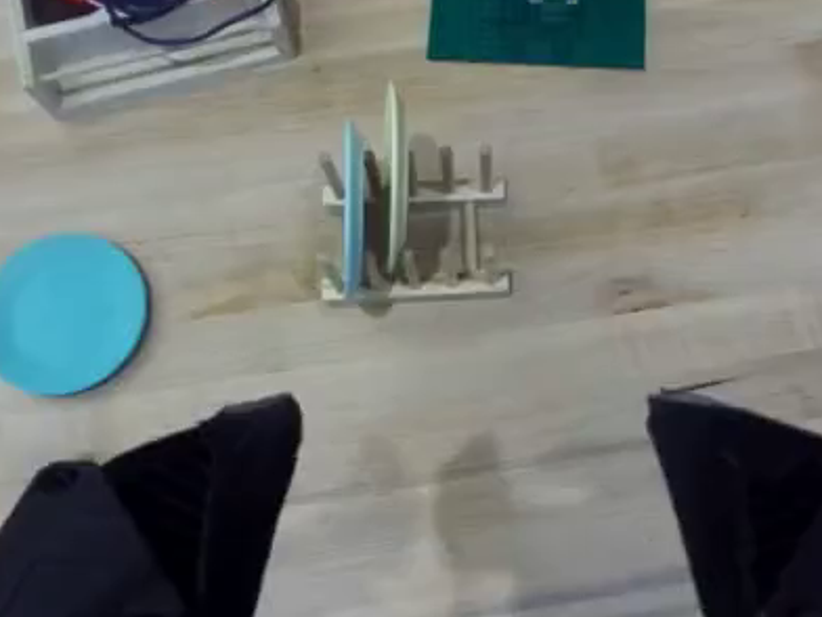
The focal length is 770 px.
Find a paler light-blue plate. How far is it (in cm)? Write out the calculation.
Location: (66, 294)
Edges: (63, 233), (63, 393)
Span in the image = 393 - 233 = 160 px
Actual span ≈ 11.3 cm
Distance = focal length × actual span / span in the image = 770 × 11.3 / 160 = 54.4 cm
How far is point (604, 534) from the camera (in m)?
0.492
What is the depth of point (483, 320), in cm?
52.4
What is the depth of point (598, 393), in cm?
51.2
